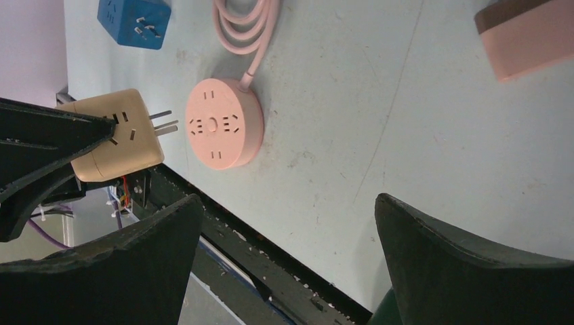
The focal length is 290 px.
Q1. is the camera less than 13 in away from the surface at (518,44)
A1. yep

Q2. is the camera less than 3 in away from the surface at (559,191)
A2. nope

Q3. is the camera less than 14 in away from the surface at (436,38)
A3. yep

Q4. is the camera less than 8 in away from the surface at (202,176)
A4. nope

